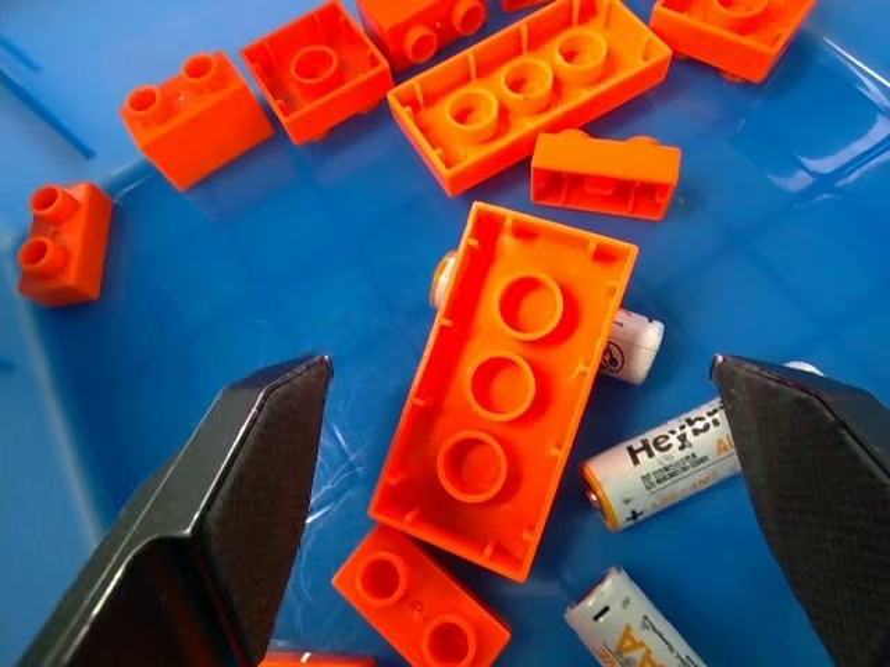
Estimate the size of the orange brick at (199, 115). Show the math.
Real span ~ 3.4 cm
Endpoints: (142, 151), (246, 86)
Apparent span = sqrt((246 - 142)**2 + (151 - 86)**2) = 123 px
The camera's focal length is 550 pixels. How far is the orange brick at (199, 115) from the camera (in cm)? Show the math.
Distance from the camera = focal length * real span / apparent span = 550 * 3.4 / 123 = 15.2 cm
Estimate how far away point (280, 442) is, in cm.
7.7
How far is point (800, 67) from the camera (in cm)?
15.1
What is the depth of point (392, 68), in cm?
16.6
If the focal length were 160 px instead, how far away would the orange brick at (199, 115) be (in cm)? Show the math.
Distance from the camera = focal length * real span / apparent span = 160 * 3.4 / 123 = 4.4 cm
